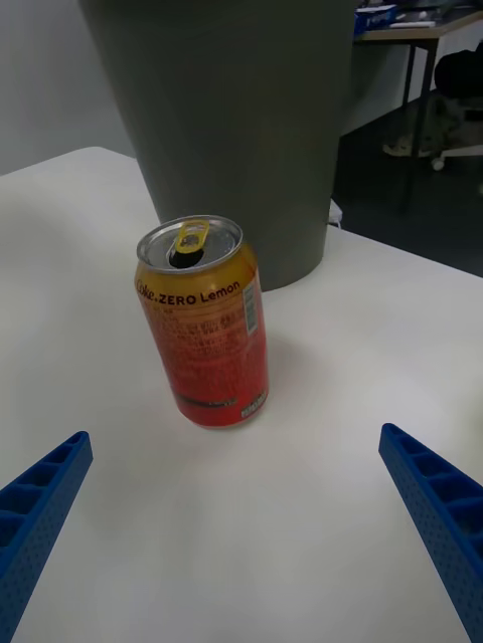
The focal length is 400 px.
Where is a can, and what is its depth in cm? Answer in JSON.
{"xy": [204, 322], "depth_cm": 19.5}
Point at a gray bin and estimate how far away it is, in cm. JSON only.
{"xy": [243, 122], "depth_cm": 26.5}
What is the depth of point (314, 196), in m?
0.328
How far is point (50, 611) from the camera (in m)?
0.192
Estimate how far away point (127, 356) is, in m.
0.331
